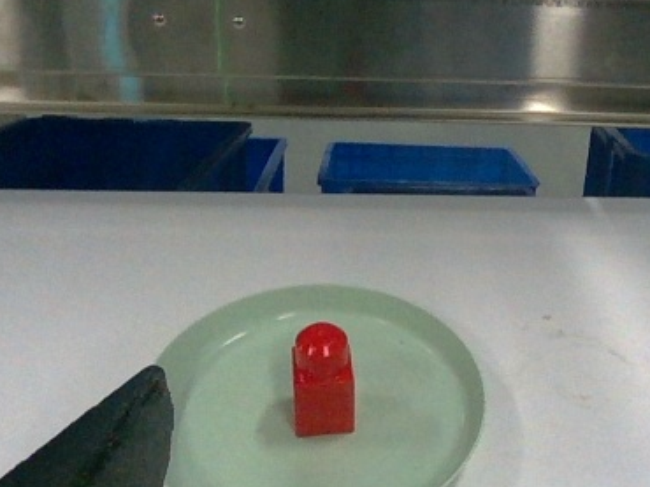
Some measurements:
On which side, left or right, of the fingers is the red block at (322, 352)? left
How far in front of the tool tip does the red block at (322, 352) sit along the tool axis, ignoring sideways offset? 187 millimetres
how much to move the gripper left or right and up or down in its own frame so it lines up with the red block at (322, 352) left 50 millimetres / down 151 millimetres
